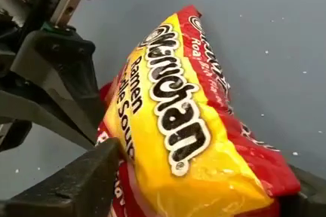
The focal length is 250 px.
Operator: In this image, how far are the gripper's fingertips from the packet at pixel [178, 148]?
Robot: 2.1 cm
